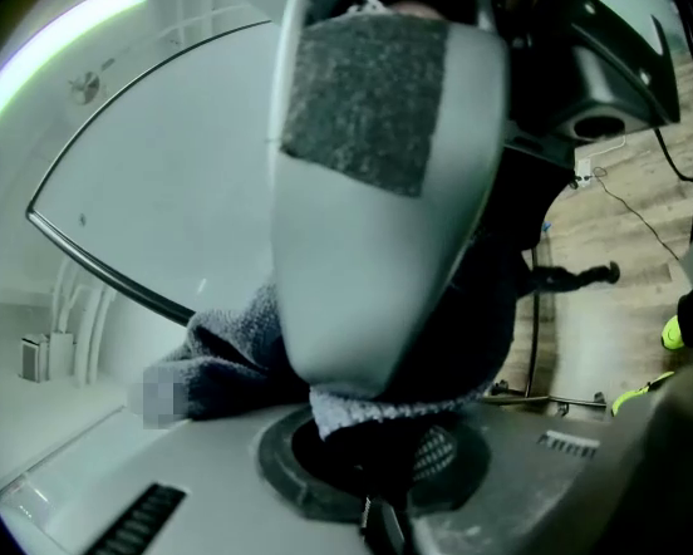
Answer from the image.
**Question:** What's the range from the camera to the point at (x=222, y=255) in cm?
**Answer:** 20.4 centimeters

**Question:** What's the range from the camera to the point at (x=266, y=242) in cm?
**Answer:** 21.0 centimeters

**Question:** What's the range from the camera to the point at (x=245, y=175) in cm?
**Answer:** 22.1 centimeters

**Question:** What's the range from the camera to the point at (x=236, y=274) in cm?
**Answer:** 20.1 centimeters

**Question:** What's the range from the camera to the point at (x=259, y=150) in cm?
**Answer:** 22.8 centimeters

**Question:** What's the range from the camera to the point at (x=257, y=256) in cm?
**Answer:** 20.6 centimeters

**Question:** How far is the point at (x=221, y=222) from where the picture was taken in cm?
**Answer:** 21.0 centimeters

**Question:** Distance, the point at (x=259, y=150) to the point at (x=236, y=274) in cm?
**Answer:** 17.4 centimeters

